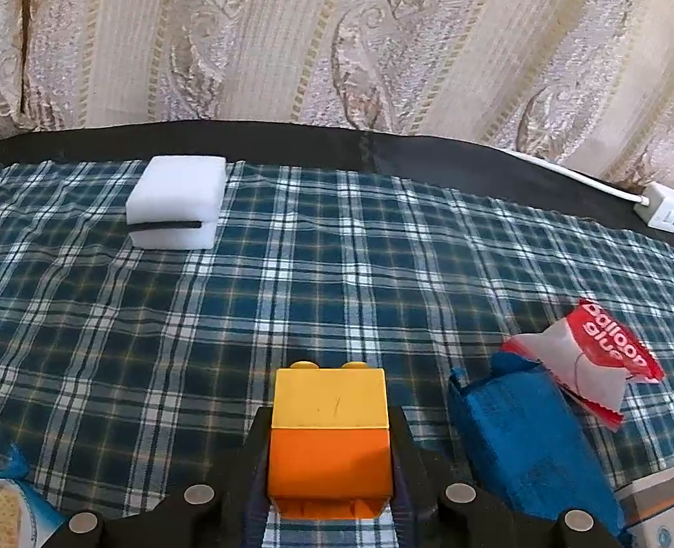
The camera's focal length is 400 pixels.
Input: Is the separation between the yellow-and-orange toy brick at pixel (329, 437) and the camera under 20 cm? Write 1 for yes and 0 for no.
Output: 1
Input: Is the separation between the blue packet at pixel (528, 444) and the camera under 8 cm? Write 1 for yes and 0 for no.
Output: 0
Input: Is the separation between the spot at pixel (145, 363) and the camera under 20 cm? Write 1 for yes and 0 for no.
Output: 1
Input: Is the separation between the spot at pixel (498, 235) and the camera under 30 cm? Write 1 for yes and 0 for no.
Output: 1
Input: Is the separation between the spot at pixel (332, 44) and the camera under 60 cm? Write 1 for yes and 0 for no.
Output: 1
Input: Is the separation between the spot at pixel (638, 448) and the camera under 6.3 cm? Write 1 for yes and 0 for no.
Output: 0
